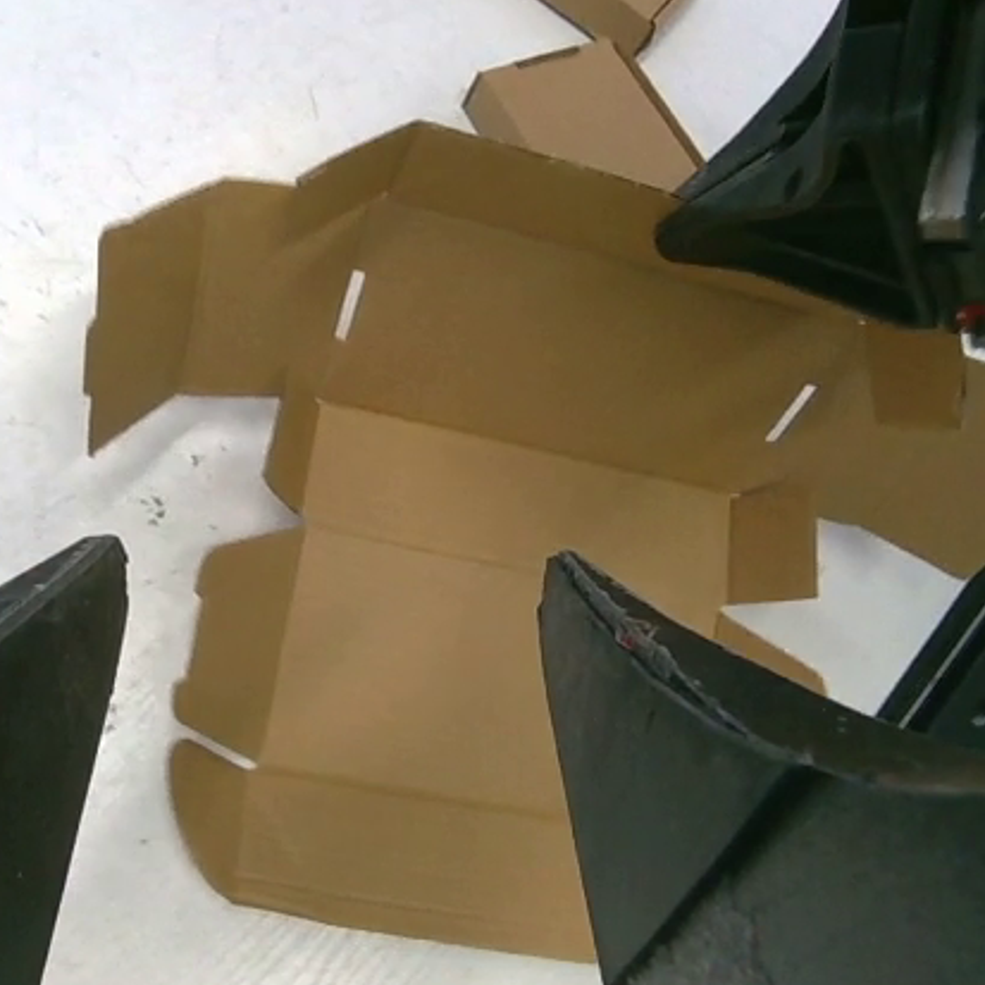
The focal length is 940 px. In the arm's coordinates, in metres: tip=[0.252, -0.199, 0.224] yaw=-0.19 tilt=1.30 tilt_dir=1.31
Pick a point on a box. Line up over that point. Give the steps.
Box: pixel (504, 387)
Going straight down, the gripper lands at: (209, 726)
Error right in the picture ≈ 0.094 m
Error up in the picture ≈ 0.119 m
Picture right, in the arm's axes = (cos(yaw), sin(yaw)) = (cos(-0.19), sin(-0.19)) = (0.982, -0.189)
Picture up, in the arm's axes = (-sin(yaw), cos(yaw)) = (0.189, 0.982)
Move = error right × picture right + error up × picture up = 0.094 × (0.982, -0.189) + 0.119 × (0.189, 0.982) = (0.115, 0.099) m
New position = tip + move = (0.252, -0.199) + (0.115, 0.099) = (0.367, -0.100) m
Length of the move = √(0.115² + 0.099²) = 0.152 m
Already lined up (within 0.02 m)? 0.152 ≥ 0.02, so no
